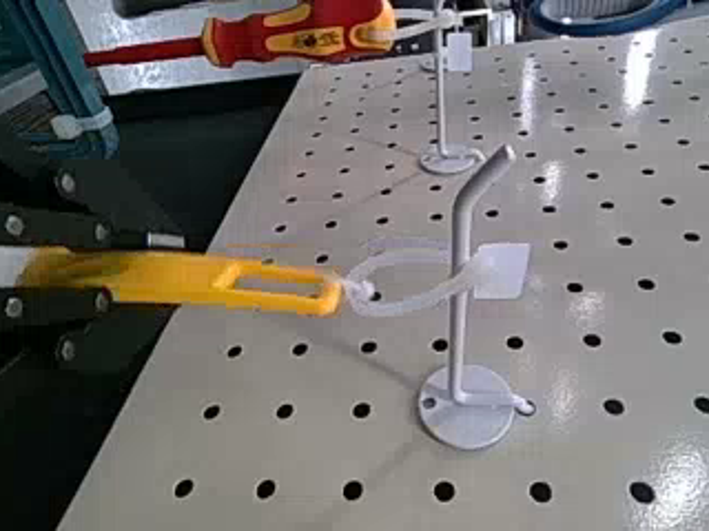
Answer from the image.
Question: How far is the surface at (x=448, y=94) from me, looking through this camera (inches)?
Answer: Maybe 14.5 inches.

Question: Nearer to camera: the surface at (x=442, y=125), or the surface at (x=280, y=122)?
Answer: The closer one is the surface at (x=442, y=125).

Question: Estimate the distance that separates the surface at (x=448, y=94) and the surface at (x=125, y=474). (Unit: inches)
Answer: About 12.8 inches, straight-line.

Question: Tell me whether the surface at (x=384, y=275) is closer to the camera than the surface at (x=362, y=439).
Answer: no

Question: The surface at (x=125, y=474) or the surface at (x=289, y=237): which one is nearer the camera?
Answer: The closer one is the surface at (x=125, y=474).

